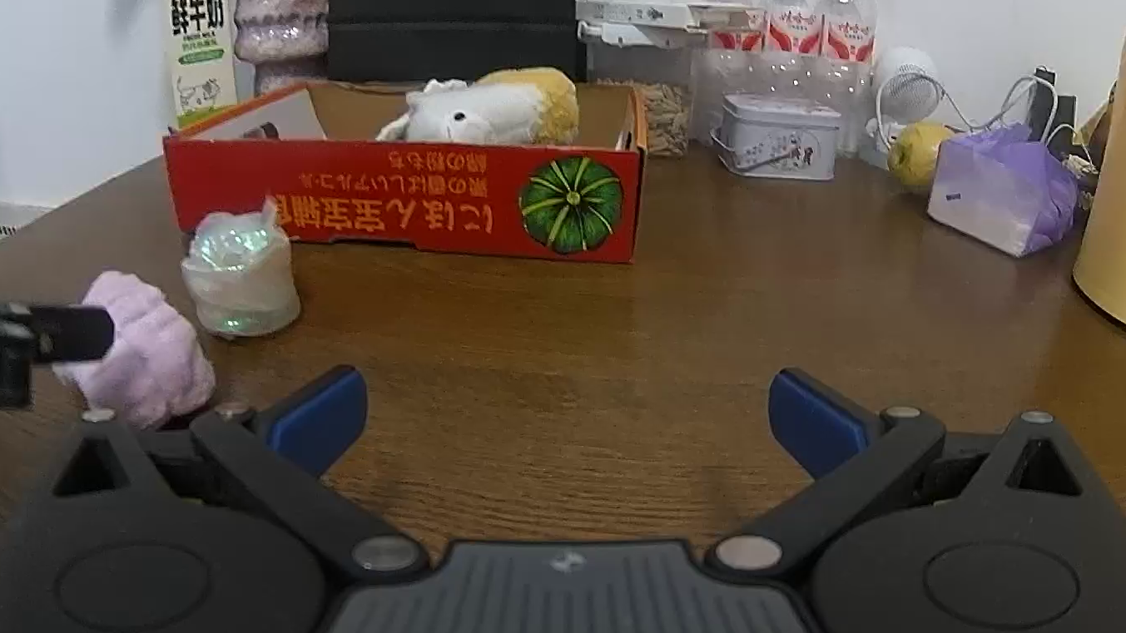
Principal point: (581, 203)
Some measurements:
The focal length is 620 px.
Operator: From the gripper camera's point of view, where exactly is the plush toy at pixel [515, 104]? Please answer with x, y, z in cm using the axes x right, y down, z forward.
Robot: (-3.4, -7.5, 37.6)
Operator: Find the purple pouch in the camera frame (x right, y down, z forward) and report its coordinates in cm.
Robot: (33.1, -3.0, 39.3)
